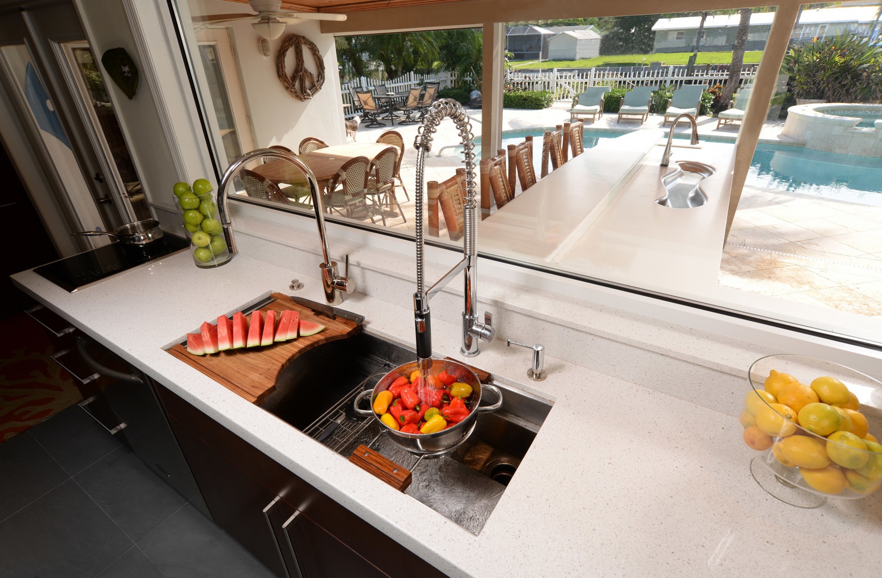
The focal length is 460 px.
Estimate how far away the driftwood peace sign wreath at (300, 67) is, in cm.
138.3
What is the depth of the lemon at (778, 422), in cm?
73.0
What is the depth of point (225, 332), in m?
1.253
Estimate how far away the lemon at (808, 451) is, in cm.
70.6
